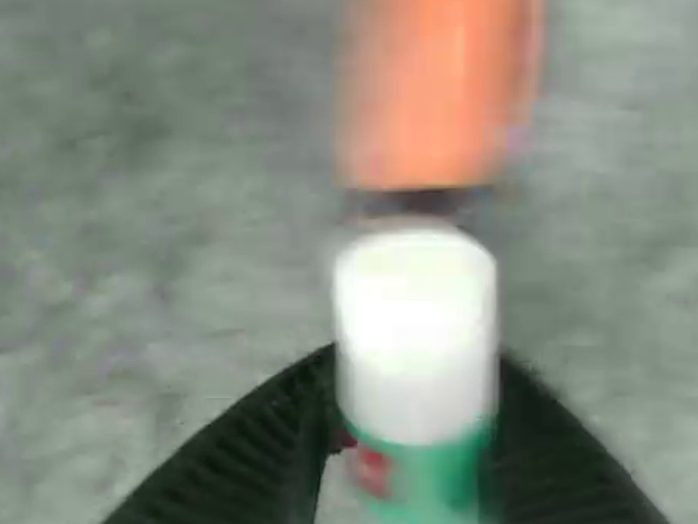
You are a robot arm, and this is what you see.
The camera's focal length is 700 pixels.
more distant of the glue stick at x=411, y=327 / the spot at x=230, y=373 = The spot at x=230, y=373.
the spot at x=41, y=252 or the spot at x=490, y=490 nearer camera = The spot at x=490, y=490.
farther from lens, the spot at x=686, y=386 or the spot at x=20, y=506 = The spot at x=20, y=506.
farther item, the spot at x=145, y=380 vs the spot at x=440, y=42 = The spot at x=145, y=380.
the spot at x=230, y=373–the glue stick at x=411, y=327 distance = 43mm.
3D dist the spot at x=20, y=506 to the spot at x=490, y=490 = 102mm.
